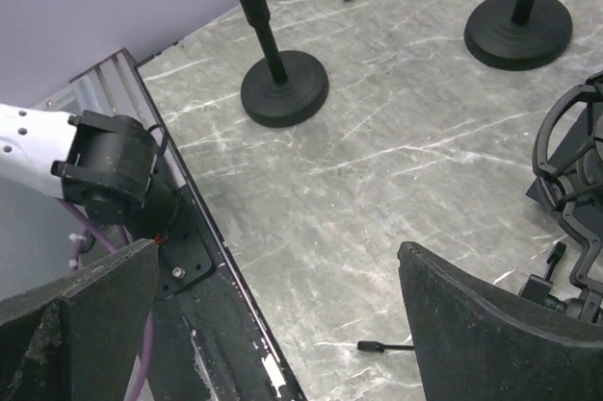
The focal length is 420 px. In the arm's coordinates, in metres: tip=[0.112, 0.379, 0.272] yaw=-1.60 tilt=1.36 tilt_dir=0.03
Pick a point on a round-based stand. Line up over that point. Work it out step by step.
Round-based stand: pixel (280, 105)
Where the gripper would land: (360, 348)
Error right in the picture ~ -0.073 m
Error up in the picture ~ 0.272 m
Picture right, in the arm's axes = (cos(yaw), sin(yaw)) = (cos(-1.60), sin(-1.60)) = (-0.029, -1.000)
Picture up, in the arm's axes = (-sin(yaw), cos(yaw)) = (1.000, -0.029)
Move = error right * picture right + error up * picture up = -0.073 * (-0.029, -1.000) + 0.272 * (1.000, -0.029) = (0.274, 0.065) m
Target = tip + move = (0.112, 0.379) + (0.274, 0.065) = (0.386, 0.444) m
Length of the move = sqrt(0.274**2 + 0.065**2) = 0.282 m
Lined up already (within 0.02 m)? 0.282 >= 0.02, so no
